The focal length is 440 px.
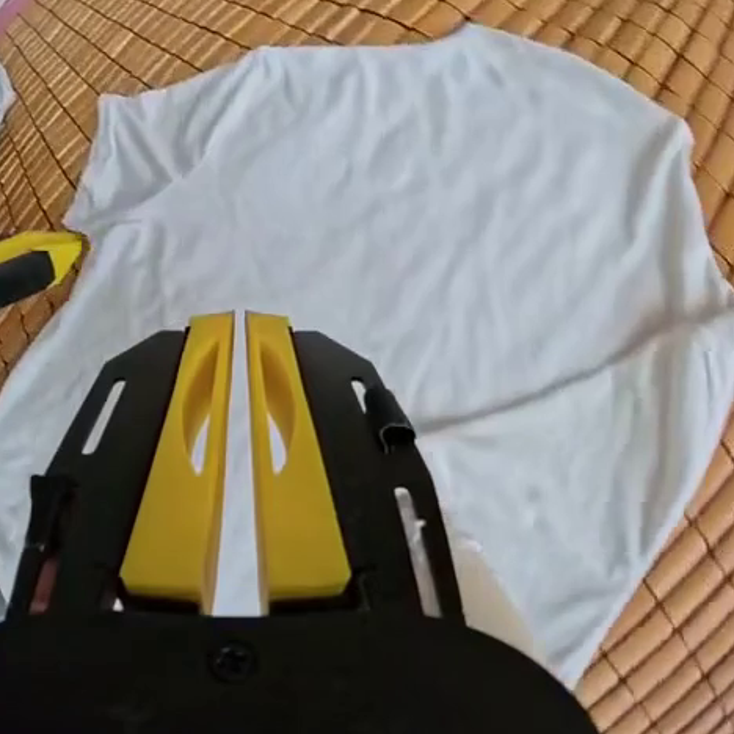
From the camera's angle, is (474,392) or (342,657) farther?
(474,392)

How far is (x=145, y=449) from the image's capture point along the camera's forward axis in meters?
0.072

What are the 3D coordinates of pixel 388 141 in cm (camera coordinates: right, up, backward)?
(1.9, 13.7, -25.5)

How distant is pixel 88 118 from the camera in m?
0.321

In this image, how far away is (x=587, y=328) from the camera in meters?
0.223

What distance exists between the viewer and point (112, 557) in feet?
0.183

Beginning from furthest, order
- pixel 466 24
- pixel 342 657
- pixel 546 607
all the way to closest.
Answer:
pixel 466 24 → pixel 546 607 → pixel 342 657

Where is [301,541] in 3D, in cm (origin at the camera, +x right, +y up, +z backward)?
(-0.9, -2.8, -6.7)

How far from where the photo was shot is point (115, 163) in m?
0.293

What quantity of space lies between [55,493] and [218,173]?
0.271m

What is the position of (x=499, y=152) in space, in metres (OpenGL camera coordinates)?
(0.084, 0.120, -0.241)

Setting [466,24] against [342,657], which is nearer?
[342,657]

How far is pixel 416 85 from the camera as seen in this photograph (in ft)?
0.830

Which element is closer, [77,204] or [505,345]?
[505,345]

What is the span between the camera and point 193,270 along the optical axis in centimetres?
26.7

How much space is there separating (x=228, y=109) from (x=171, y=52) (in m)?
0.127

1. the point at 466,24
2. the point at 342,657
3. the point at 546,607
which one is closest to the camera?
the point at 342,657

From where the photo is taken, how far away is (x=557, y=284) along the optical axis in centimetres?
22.9

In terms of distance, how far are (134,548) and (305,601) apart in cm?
2.7

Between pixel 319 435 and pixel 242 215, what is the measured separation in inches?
8.88

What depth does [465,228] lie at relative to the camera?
241 mm

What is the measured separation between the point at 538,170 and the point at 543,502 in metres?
0.176

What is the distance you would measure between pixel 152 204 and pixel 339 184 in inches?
5.58
